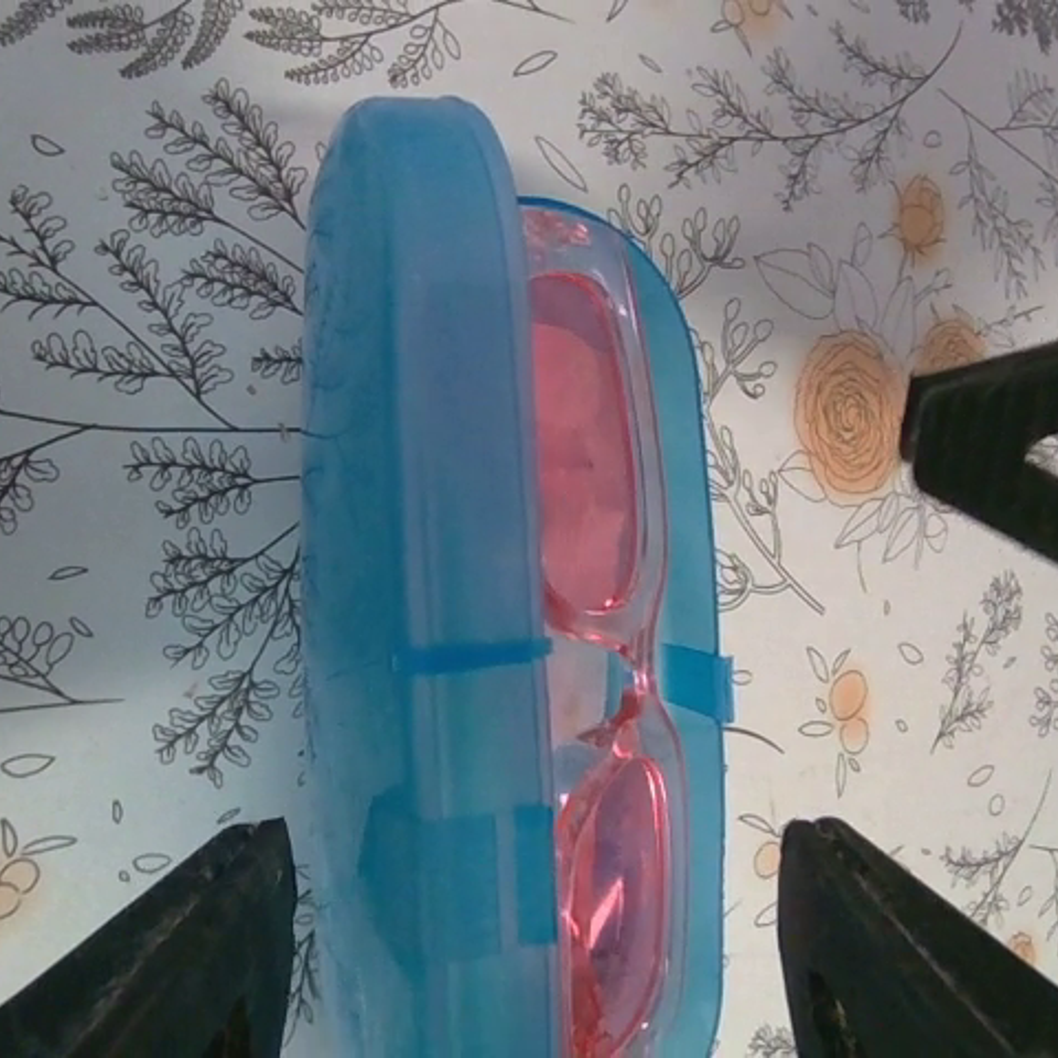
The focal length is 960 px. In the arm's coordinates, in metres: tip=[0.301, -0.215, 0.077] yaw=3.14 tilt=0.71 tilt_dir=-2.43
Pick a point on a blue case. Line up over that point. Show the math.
Blue case: at (426, 629)
Going straight down, the gripper lands at: (536, 871)
Offset right in the picture ~ -0.011 m
Offset up in the picture ~ 0.025 m
Picture right, in the arm's axes = (cos(yaw), sin(yaw)) = (cos(3.14), sin(3.14)) = (-1.000, 0.002)
Picture up, in the arm's axes = (-sin(yaw), cos(yaw)) = (-0.002, -1.000)
Move = offset right * picture right + offset up * picture up = -0.011 * (-1.000, 0.002) + 0.025 * (-0.002, -1.000) = (0.011, -0.025) m
Target = tip + move = (0.301, -0.215) + (0.011, -0.025) = (0.312, -0.240) m
Length of the move = sqrt(0.011**2 + (-0.025)**2) = 0.027 m
Lined up before moving (within 0.02 m)? 0.027 >= 0.02, so no
